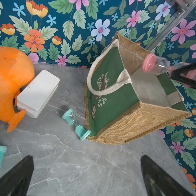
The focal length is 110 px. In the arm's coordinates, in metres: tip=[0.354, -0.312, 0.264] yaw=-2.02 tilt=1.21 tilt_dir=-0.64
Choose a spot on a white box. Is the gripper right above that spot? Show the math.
White box: pixel (38, 93)
Spot straight below the gripper: (43, 183)
Offset right in the picture ~ -0.075 m
Offset up in the picture ~ 0.196 m
Picture right, in the arm's axes = (cos(yaw), sin(yaw)) = (cos(-2.02), sin(-2.02)) = (-0.434, -0.901)
Picture up, in the arm's axes = (-sin(yaw), cos(yaw)) = (0.901, -0.434)
Move = offset right * picture right + offset up * picture up = -0.075 * (-0.434, -0.901) + 0.196 * (0.901, -0.434) = (0.209, -0.017) m
New position = tip + move = (0.354, -0.312) + (0.209, -0.017) = (0.563, -0.329) m
Distance to move = sqrt(0.209**2 + (-0.017)**2) = 0.210 m
Lined up (within 0.02 m)? 0.210 >= 0.02, so no
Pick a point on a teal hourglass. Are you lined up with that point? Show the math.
Teal hourglass: pixel (76, 124)
Spot straight below the gripper: (43, 183)
Offset right in the picture ~ 0.063 m
Offset up in the picture ~ 0.149 m
Picture right, in the arm's axes = (cos(yaw), sin(yaw)) = (cos(-2.02), sin(-2.02)) = (-0.434, -0.901)
Picture up, in the arm's axes = (-sin(yaw), cos(yaw)) = (0.901, -0.434)
Move = offset right * picture right + offset up * picture up = 0.063 * (-0.434, -0.901) + 0.149 * (0.901, -0.434) = (0.107, -0.121) m
New position = tip + move = (0.354, -0.312) + (0.107, -0.121) = (0.461, -0.433) m
Distance to move = sqrt(0.107**2 + (-0.121)**2) = 0.162 m
Lined up (within 0.02 m)? 0.162 >= 0.02, so no
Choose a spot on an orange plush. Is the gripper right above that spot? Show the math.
Orange plush: pixel (5, 81)
Spot straight below the gripper: (43, 183)
Offset right in the picture ~ -0.156 m
Offset up in the picture ~ 0.191 m
Picture right, in the arm's axes = (cos(yaw), sin(yaw)) = (cos(-2.02), sin(-2.02)) = (-0.434, -0.901)
Picture up, in the arm's axes = (-sin(yaw), cos(yaw)) = (0.901, -0.434)
Move = offset right * picture right + offset up * picture up = -0.156 * (-0.434, -0.901) + 0.191 * (0.901, -0.434) = (0.240, 0.058) m
New position = tip + move = (0.354, -0.312) + (0.240, 0.058) = (0.594, -0.254) m
Distance to move = sqrt(0.240**2 + 0.058**2) = 0.247 m
Lined up (within 0.02 m)? 0.247 >= 0.02, so no
